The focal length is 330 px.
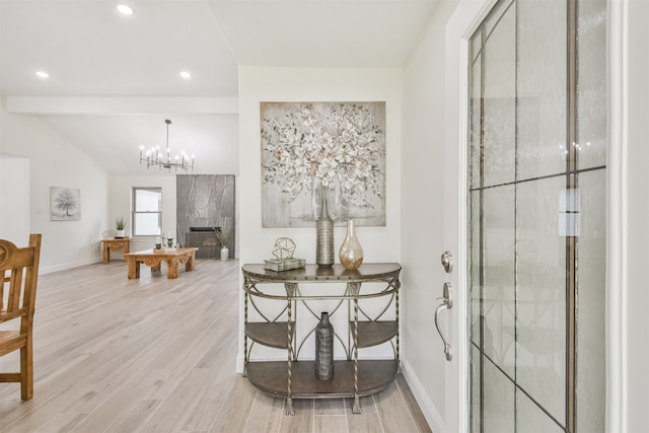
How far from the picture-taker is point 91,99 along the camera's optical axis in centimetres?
500

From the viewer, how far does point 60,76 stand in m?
4.34

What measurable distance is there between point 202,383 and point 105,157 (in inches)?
290

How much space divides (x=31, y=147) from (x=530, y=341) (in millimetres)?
7953

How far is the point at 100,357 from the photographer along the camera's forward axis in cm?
267

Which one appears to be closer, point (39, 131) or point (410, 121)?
point (410, 121)

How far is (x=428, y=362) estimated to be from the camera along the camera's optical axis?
6.24 ft

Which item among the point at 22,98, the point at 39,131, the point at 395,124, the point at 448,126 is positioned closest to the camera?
the point at 448,126

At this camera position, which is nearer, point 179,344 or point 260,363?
point 260,363

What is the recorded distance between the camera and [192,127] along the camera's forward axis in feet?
21.7

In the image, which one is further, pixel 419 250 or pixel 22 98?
pixel 22 98

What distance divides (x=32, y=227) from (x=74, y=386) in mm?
5476

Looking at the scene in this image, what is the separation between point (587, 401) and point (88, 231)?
9.22m

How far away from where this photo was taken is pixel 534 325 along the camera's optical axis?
81cm

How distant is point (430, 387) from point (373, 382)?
0.36 metres

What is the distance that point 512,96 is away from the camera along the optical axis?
91 cm

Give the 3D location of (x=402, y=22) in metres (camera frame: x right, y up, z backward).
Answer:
(0.45, 1.12, -1.90)

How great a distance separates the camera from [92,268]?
7.07m

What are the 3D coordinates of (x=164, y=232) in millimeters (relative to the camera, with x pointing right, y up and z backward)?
(-4256, -432, -8766)

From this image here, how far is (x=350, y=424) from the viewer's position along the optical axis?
1.82 meters

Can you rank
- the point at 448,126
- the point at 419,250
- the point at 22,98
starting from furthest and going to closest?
the point at 22,98 → the point at 419,250 → the point at 448,126

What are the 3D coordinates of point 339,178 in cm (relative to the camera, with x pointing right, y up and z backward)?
(11, 28, -246)

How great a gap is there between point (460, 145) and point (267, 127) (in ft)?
5.61
